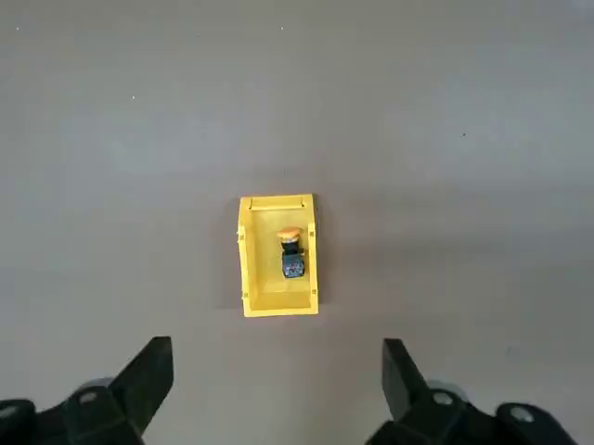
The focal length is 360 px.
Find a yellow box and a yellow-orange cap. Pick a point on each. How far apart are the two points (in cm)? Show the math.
Yellow box: pixel (247, 264), depth ~ 54.7 cm
Yellow-orange cap: pixel (289, 233), depth ~ 58.7 cm
Gap across the image ~ 7.8 cm
Depth gap = 58.7 - 54.7 = 4.0 cm
Total distance = sqrt(gap across the image**2 + depth gap**2) = sqrt(7.8**2 + 4.0**2) = 8.8 cm
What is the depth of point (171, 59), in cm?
55.6
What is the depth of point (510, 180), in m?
0.59
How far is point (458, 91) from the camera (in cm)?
56.8
